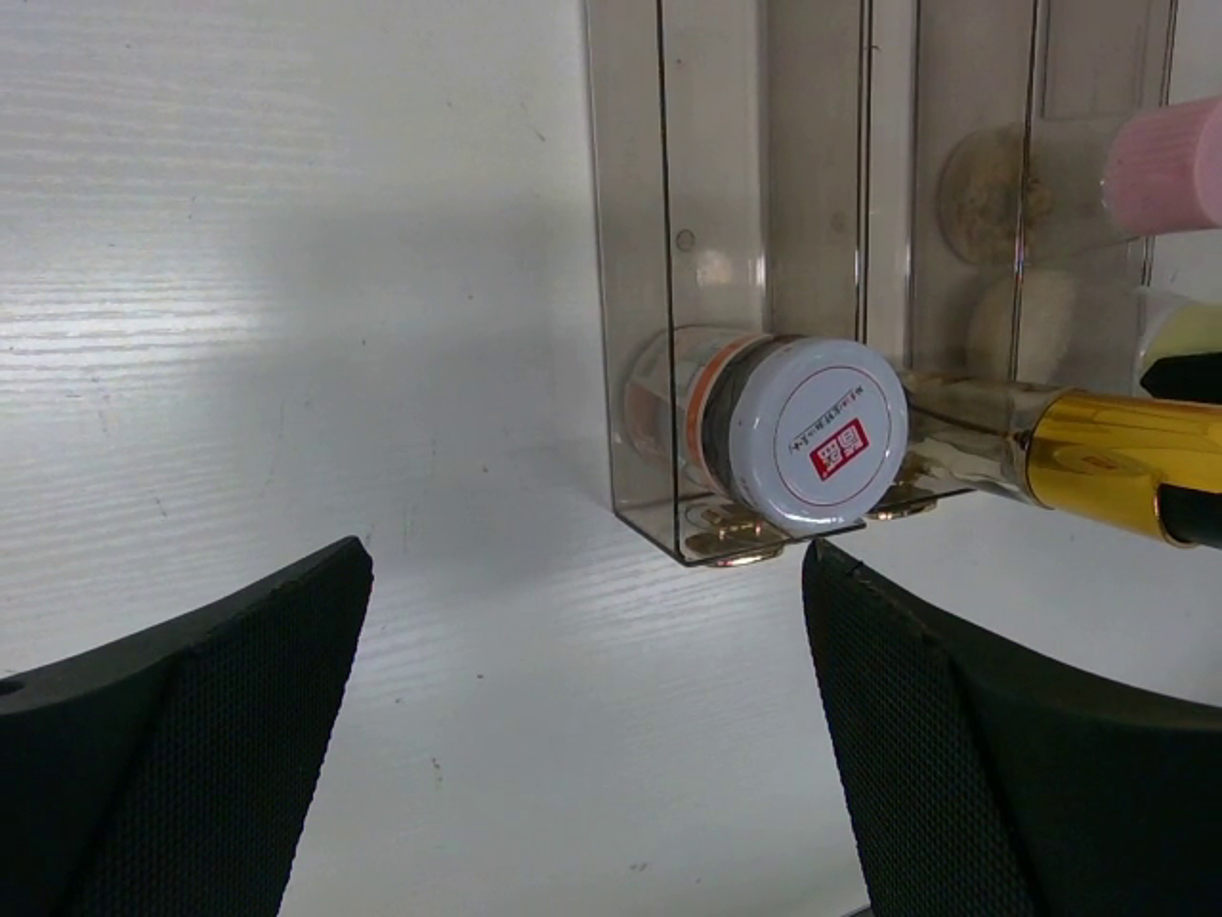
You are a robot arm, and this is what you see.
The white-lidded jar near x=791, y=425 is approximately 56 mm in width.
